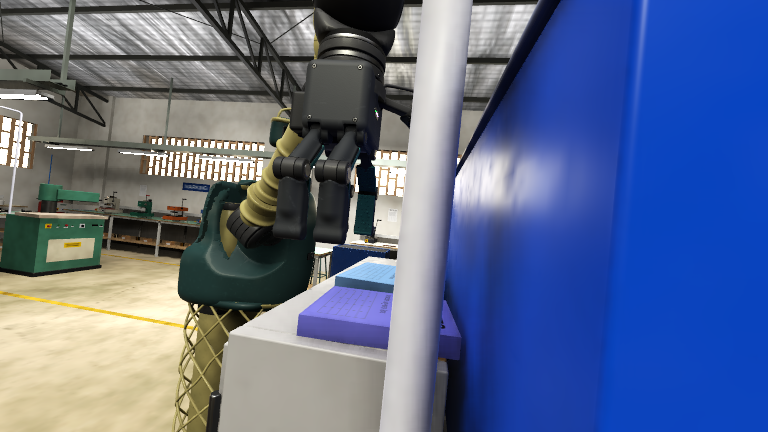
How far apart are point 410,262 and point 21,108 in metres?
11.392

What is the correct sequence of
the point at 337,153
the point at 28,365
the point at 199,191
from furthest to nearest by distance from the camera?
1. the point at 199,191
2. the point at 28,365
3. the point at 337,153

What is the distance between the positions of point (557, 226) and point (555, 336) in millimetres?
28

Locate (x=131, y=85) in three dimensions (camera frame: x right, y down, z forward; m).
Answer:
(-6.353, -3.284, 6.997)

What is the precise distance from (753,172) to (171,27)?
7043mm

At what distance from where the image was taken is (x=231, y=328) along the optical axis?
1.127 meters

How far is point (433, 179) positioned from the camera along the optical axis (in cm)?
12.8

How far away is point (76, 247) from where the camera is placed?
4601 mm

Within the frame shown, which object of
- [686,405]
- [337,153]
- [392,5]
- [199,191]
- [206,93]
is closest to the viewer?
[686,405]

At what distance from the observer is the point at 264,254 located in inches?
41.98

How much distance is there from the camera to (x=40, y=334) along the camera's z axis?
8.400 ft

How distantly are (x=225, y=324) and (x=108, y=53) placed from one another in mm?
8031

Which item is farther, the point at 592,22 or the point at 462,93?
the point at 462,93

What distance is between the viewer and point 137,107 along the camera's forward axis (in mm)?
7598

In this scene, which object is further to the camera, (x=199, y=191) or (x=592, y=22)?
(x=199, y=191)

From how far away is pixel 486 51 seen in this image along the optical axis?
4566 millimetres

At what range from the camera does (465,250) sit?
237 mm

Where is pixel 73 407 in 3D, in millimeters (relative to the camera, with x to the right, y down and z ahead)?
(-1950, 1202, 1746)

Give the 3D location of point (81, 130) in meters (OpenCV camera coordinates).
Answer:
(-8.560, -2.420, 7.870)

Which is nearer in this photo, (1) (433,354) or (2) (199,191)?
(1) (433,354)

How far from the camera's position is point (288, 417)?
0.195 metres

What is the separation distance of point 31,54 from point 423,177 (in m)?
10.615

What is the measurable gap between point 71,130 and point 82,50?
319.8cm
